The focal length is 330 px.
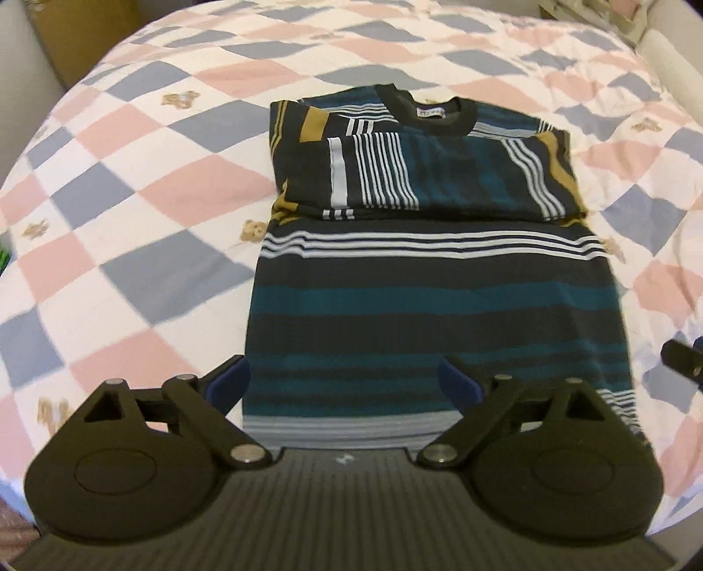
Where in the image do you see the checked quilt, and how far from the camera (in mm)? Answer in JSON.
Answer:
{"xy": [144, 184], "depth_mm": 424}

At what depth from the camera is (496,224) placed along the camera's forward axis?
37.3cm

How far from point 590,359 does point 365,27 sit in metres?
0.834

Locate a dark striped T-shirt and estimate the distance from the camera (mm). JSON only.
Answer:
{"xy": [422, 280], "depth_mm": 335}

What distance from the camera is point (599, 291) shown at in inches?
12.23

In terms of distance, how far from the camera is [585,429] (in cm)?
5.7

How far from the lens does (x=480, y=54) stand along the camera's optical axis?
589 mm

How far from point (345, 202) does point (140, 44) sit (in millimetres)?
992

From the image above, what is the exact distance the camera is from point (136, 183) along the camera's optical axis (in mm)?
425

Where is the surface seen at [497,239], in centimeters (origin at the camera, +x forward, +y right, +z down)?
(35.9, 18.0, -5.0)

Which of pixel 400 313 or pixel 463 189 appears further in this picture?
pixel 463 189

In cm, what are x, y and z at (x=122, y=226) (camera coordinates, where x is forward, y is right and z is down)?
(38.9, -32.2, -7.9)

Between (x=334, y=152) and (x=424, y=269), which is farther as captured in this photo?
(x=334, y=152)

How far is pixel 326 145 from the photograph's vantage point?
15.98 inches

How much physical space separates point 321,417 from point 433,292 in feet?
0.542

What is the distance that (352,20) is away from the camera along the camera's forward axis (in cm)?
65.7

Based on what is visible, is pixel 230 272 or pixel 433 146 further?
pixel 433 146

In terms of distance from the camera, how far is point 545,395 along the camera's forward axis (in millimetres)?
79

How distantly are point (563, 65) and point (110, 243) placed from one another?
1080mm
